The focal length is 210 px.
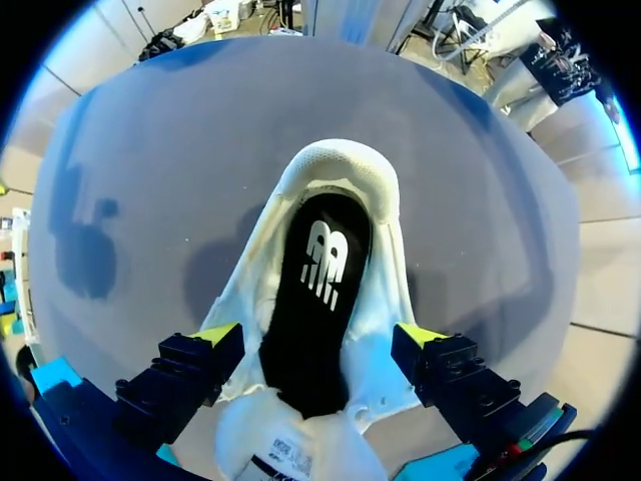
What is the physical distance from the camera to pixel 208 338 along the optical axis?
0.075 meters

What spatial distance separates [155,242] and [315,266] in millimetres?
171

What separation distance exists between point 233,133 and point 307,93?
9.1 centimetres

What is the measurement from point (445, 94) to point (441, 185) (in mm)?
158

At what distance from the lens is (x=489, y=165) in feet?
0.678

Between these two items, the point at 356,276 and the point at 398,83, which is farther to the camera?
the point at 398,83

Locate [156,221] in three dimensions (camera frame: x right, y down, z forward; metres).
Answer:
(-0.169, -0.024, 0.173)

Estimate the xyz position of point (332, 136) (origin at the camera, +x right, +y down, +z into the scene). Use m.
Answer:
(0.013, -0.107, 0.189)

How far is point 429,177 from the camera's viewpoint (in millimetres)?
196

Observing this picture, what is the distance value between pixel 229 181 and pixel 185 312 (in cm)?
13.6

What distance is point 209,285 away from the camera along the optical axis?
0.579ft

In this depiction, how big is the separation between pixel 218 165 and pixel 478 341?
36.9 cm

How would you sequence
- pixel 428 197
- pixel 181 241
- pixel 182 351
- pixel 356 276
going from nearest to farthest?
pixel 182 351
pixel 356 276
pixel 181 241
pixel 428 197

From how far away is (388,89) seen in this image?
0.197 m

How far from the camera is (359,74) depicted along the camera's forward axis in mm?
195

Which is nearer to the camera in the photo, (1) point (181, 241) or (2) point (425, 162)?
(1) point (181, 241)

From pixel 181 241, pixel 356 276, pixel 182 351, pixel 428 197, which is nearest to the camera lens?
pixel 182 351

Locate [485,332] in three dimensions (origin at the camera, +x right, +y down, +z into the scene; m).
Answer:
(0.221, 0.116, 0.199)

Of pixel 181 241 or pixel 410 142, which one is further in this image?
pixel 410 142

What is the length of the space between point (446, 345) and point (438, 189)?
181mm

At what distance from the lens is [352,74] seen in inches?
7.64

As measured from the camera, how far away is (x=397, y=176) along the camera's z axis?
0.634ft

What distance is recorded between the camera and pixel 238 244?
18.0 cm
